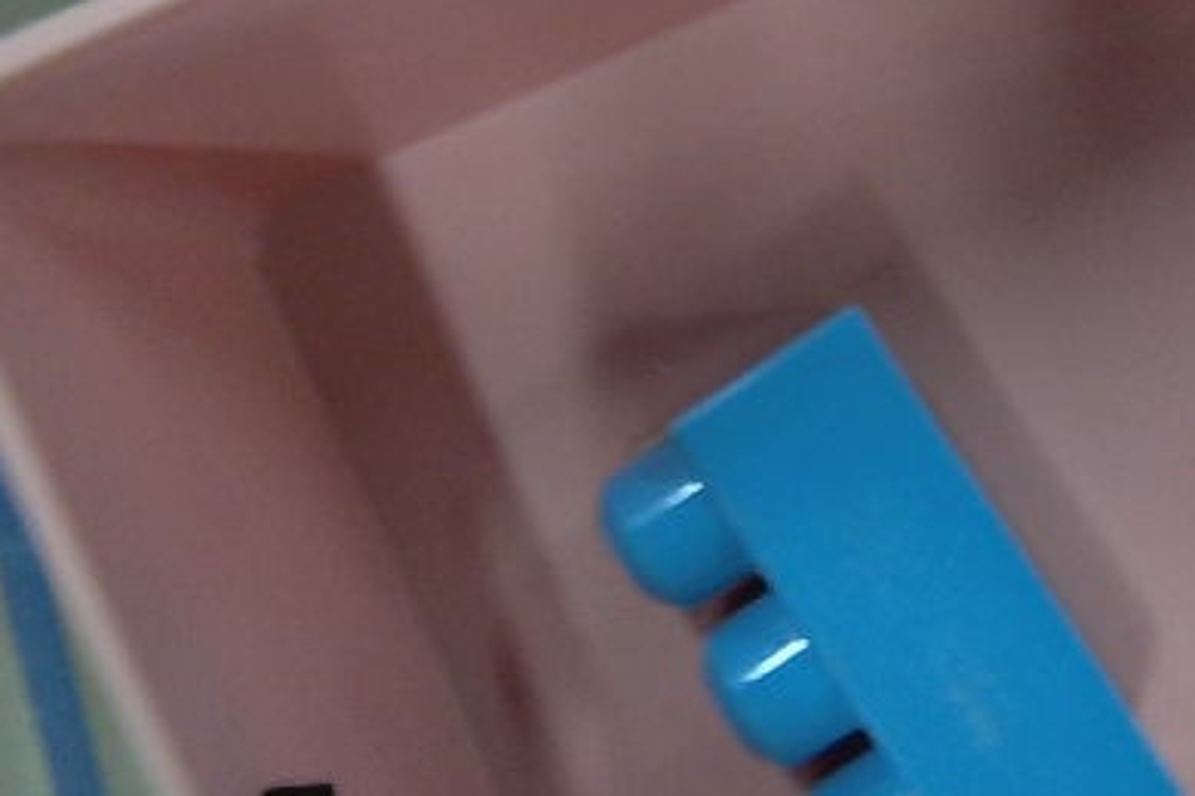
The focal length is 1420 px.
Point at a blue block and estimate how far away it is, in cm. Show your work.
Position in the image: (904, 625)
Edges: (742, 734), (1021, 548)
Span in the image = √((1021 - 742)² + (734 - 548)²) = 335 px
Real span ≈ 5.7 cm
Depth = focal length × real span / span in the image = 1420 × 5.7 / 335 = 24.2 cm
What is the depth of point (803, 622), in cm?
23.6
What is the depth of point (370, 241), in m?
0.269
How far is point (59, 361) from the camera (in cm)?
17.7
